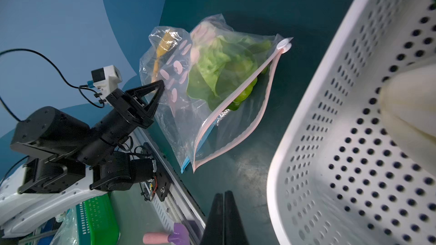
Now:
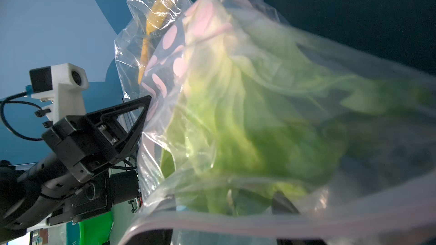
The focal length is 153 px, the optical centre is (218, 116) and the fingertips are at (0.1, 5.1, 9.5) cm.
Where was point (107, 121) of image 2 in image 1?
[137, 95]
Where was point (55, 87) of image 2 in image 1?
[107, 78]
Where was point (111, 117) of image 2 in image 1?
[139, 93]
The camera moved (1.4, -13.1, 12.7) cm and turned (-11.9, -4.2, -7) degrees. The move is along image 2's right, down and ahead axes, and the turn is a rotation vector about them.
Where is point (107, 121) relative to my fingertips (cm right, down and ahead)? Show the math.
Match in image 1: (137, 95)
Lens distortion: small
Corrected for the turn = (137, 95) rotated by (11.9, 4.2, 7) degrees = (152, 53)
Disparity in y = 53 - 121 = -68 px
Pixels from centre = 53 - 116 = -63 px
Depth = (focal length * move down - pixels from centre * move ahead) / disparity = (153 * (-13.1) - (-63) * 12.7) / (-68) = (-2004.3 - (-800.1)) / (-68) = -1204.2 / (-68) = 17.7 cm
Right of the camera = (x - centre x) * depth / focal length = (107 - 218) * 17.7 / 153 = -12.8 cm
Down from the camera = (y - centre y) * depth / focal length = (121 - 116) * 17.7 / 153 = 0.6 cm
Offset = (right, down, depth) - fingertips = (-12.8, 0.6, 17.7) - (0.1, 5.1, 9.5) = (-12.9, -4.5, 8.2) cm
Is that point where the fingertips would close? no
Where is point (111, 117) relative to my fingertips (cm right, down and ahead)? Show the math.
Match in image 1: (139, 93)
Lens distortion: small
Corrected for the turn = (139, 93) rotated by (11.9, 4.2, 7) degrees = (154, 51)
Disparity in y = 51 - 117 = -66 px
Pixels from centre = 51 - 116 = -65 px
Depth = (focal length * move down - pixels from centre * move ahead) / disparity = (153 * (-13.1) - (-65) * 12.7) / (-66) = (-2004.3 - (-825.5)) / (-66) = -1178.8 / (-66) = 17.9 cm
Right of the camera = (x - centre x) * depth / focal length = (111 - 218) * 17.9 / 153 = -12.5 cm
Down from the camera = (y - centre y) * depth / focal length = (117 - 116) * 17.9 / 153 = 0.1 cm
Offset = (right, down, depth) - fingertips = (-12.5, 0.1, 17.9) - (0.1, 5.1, 9.5) = (-12.6, -5.0, 8.4) cm
Is that point where the fingertips would close? no
